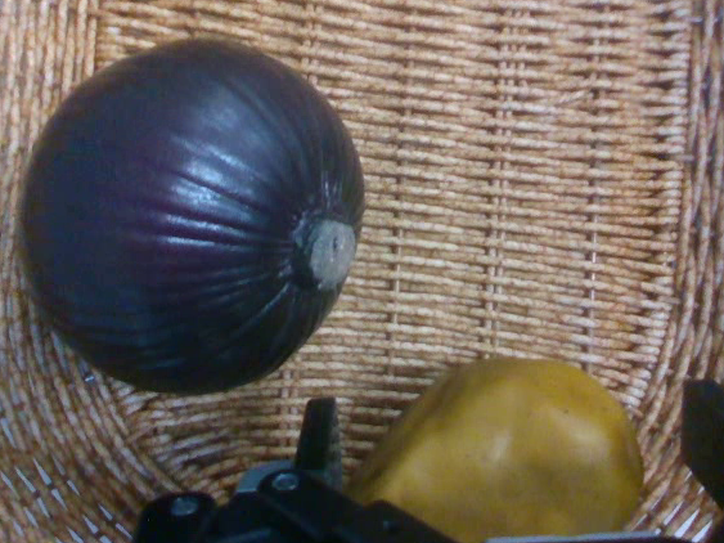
Judging by eye, the point at x=72, y=484 is 20.8 centimetres from the camera.
The point at x=444, y=137 and the point at x=688, y=35 sit about 7.9 centimetres from each other.
Straight-line distance, the point at x=72, y=484 to the point at x=374, y=375: 8.7 centimetres.
